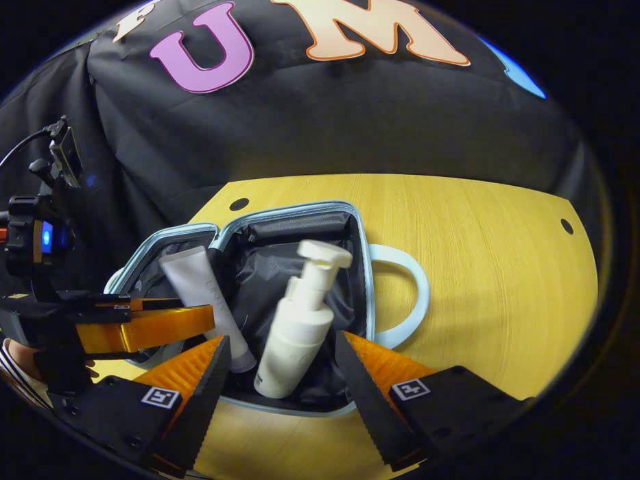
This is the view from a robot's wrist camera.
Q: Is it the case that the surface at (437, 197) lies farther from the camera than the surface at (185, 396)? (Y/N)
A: Y.
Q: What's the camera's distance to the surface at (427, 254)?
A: Approximately 347 mm.
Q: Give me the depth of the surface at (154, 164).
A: Approximately 611 mm.
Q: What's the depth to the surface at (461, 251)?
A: Approximately 334 mm.
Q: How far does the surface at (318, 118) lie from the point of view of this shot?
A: Approximately 449 mm.
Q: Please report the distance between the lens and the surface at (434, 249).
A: Approximately 350 mm.
